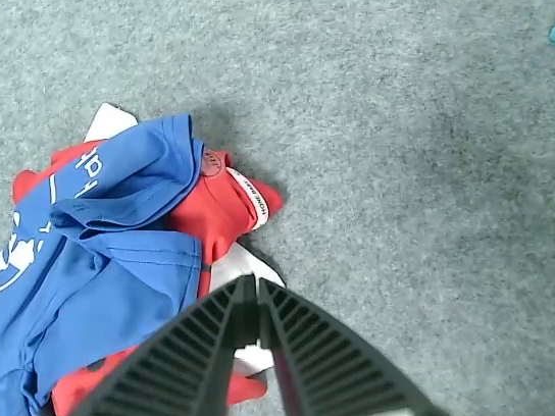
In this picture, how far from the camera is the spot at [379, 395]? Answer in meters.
0.083 m.

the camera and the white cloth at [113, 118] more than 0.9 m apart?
No.

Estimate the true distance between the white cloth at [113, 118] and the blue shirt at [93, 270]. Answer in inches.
5.7 in.

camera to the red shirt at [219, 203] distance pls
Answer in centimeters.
28.1 cm.

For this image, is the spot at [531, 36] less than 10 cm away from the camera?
No.

